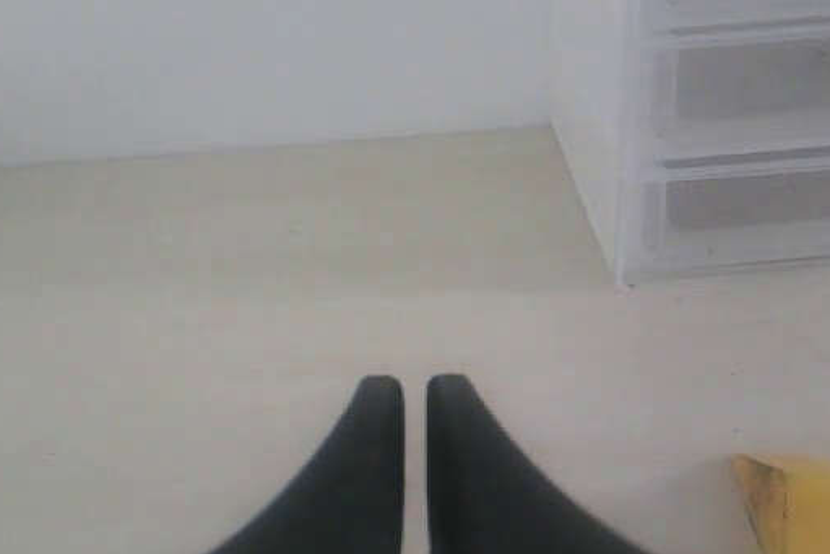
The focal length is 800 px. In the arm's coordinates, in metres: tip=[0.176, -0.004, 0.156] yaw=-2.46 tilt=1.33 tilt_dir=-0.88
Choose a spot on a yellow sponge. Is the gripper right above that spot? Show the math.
Yellow sponge: pixel (817, 525)
Spot straight below the gripper: below the picture
Gap right in the picture: about 0.130 m
Gap up in the picture: about 0.099 m
Picture right, in the arm's axes = (cos(yaw), sin(yaw)) = (cos(-2.46), sin(-2.46)) = (-0.777, -0.630)
Picture up, in the arm's axes = (-sin(yaw), cos(yaw)) = (0.630, -0.777)
Move = gap right * picture right + gap up * picture up = 0.130 * (-0.777, -0.630) + 0.099 * (0.630, -0.777) = (-0.039, -0.159) m
New position = tip + move = (0.176, -0.004) + (-0.039, -0.159) = (0.137, -0.163) m
Distance to move = sqrt((-0.039)^2 + (-0.159)^2) = 0.164 m
Lined up (within 0.02 m)? 0.164 >= 0.02, so no
